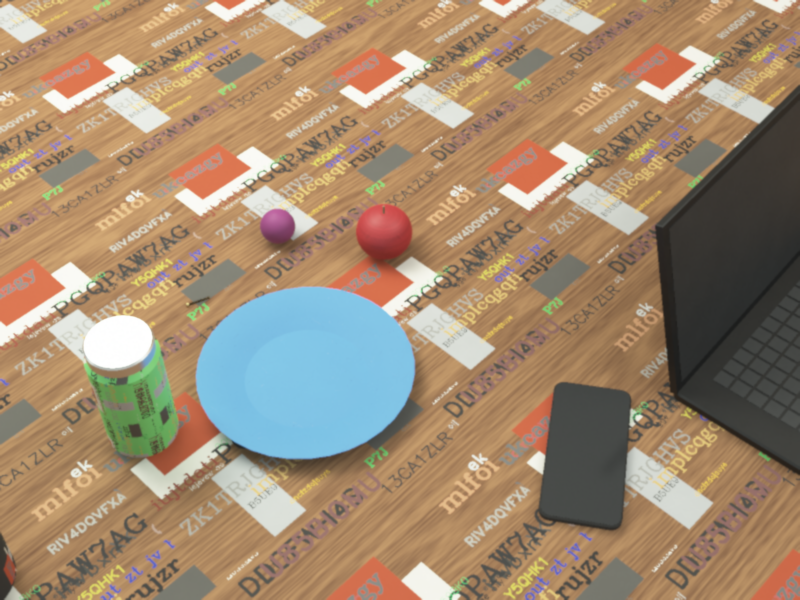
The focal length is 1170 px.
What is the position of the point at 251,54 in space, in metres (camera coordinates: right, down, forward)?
(-0.198, -0.328, 1.563)

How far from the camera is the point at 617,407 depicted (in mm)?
1163

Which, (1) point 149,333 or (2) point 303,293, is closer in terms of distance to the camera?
(1) point 149,333

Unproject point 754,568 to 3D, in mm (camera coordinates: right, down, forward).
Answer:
(319, 242, 1054)

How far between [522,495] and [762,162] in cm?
40.4

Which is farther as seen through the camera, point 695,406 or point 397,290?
point 397,290

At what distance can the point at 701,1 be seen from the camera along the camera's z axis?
1.638 m

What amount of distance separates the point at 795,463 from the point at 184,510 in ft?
1.904

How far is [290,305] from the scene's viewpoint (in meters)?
1.248

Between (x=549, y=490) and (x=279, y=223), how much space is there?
16.93 inches

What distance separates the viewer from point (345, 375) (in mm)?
1197

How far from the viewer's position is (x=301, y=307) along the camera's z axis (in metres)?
1.248

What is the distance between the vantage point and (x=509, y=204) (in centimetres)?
136.9

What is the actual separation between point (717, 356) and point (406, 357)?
0.319m

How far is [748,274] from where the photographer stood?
120.9cm

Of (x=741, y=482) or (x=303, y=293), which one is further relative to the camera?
(x=303, y=293)

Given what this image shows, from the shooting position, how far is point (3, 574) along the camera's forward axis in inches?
40.08
